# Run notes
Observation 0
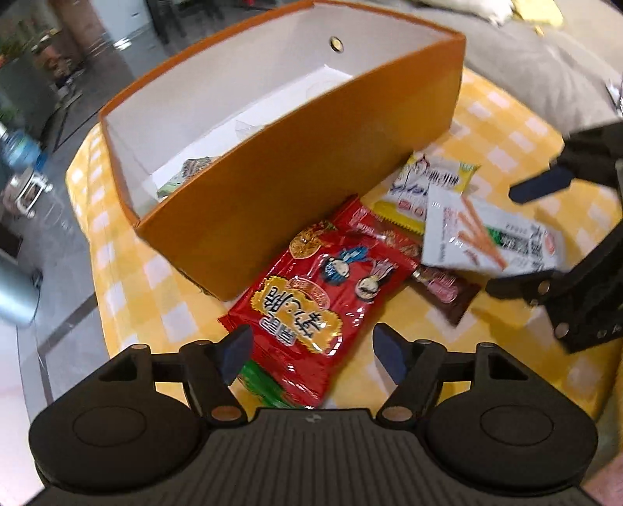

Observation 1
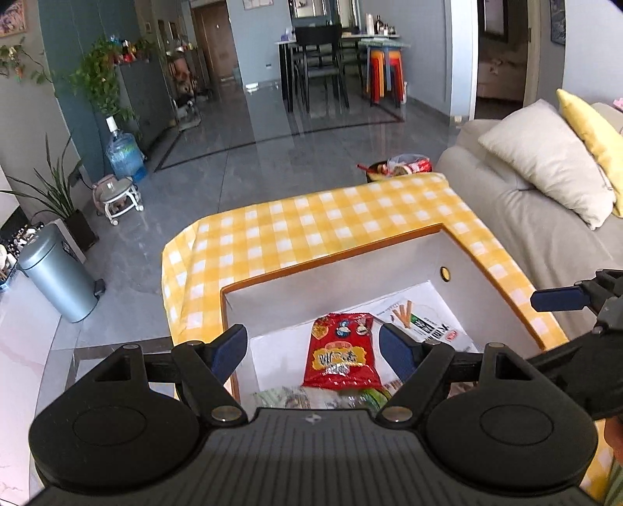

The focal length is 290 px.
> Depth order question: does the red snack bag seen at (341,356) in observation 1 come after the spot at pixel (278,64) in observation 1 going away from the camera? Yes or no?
no
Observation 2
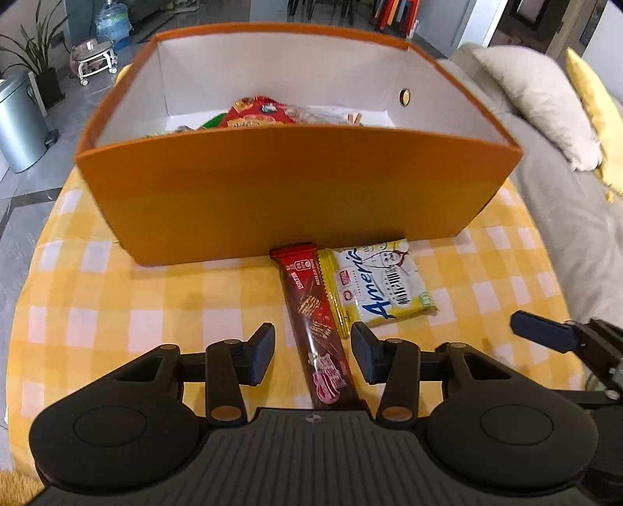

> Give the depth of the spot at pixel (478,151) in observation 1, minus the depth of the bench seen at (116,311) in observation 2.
571mm
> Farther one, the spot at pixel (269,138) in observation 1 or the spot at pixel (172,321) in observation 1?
the spot at pixel (269,138) in observation 1
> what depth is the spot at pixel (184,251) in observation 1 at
~618mm
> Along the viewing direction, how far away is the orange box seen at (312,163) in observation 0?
~171mm
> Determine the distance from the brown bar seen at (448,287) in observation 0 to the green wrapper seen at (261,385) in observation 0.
~142mm
